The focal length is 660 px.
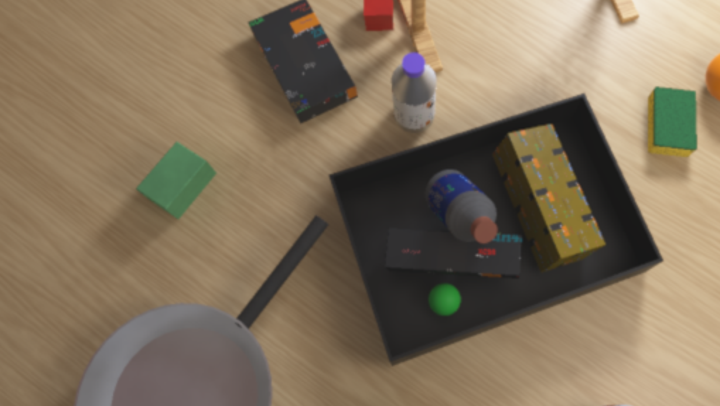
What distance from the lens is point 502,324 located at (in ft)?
2.914

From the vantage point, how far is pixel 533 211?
0.873m

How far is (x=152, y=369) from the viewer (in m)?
0.921

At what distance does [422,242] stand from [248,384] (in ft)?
0.963

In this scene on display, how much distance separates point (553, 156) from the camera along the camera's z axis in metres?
0.890

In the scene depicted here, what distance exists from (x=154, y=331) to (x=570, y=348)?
1.824ft

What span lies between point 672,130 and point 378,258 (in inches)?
18.52

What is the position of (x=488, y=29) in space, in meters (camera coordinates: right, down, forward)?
(0.208, -0.280, 1.037)

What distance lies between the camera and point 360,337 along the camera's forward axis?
912 millimetres

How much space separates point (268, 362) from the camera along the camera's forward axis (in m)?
0.913

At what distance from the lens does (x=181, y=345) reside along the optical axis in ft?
3.039

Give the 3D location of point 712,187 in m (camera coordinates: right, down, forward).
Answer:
(0.525, -0.023, 0.928)

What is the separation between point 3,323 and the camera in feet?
3.154

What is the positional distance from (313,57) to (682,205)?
1.939 ft
